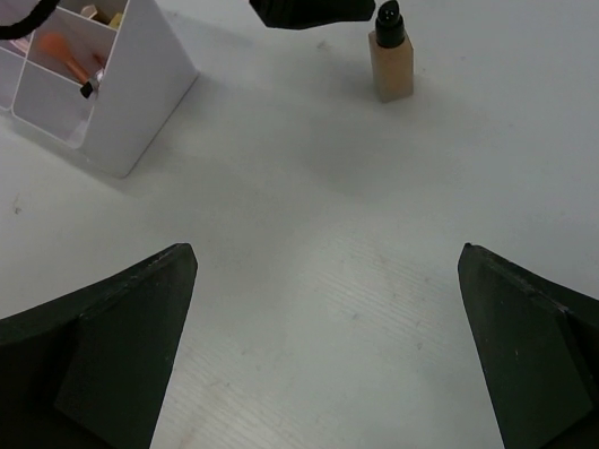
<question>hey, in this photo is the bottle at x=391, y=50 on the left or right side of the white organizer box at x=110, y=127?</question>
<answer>right</answer>
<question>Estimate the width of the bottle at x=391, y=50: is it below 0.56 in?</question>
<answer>no</answer>
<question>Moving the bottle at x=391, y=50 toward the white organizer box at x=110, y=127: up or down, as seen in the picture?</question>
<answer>down</answer>
